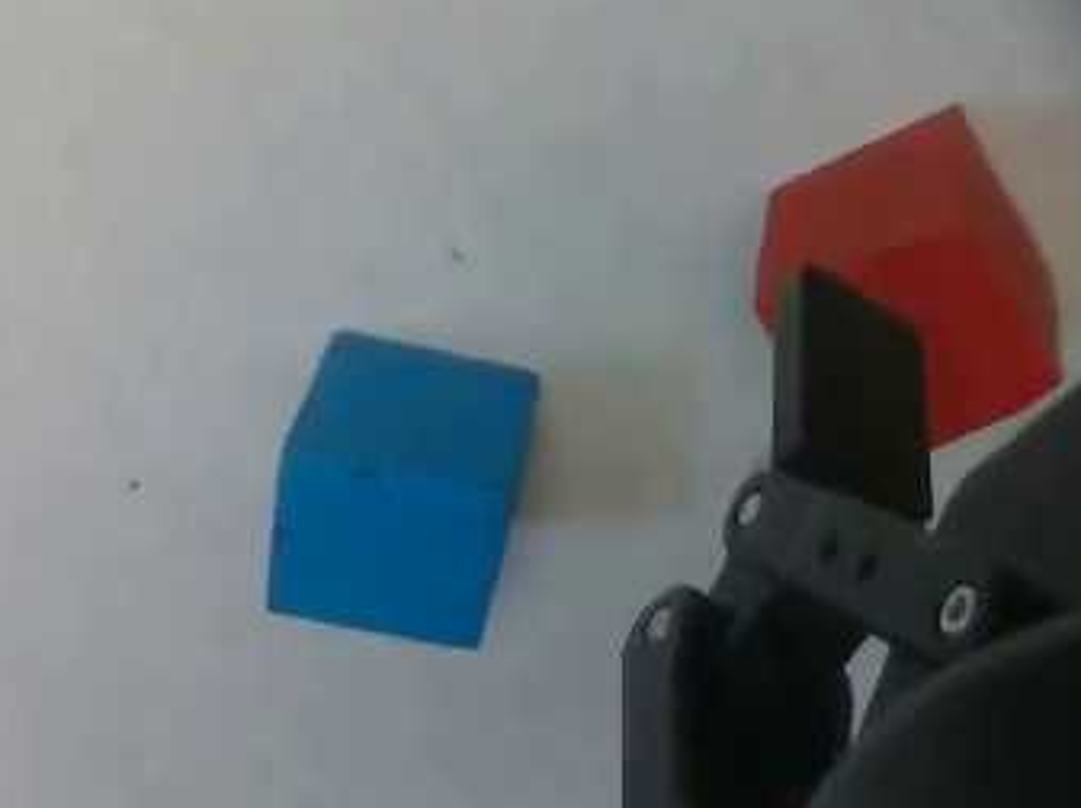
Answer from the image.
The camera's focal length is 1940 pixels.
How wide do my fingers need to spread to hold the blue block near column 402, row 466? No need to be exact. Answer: about 5 cm
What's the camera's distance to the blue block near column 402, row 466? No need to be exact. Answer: about 43 cm
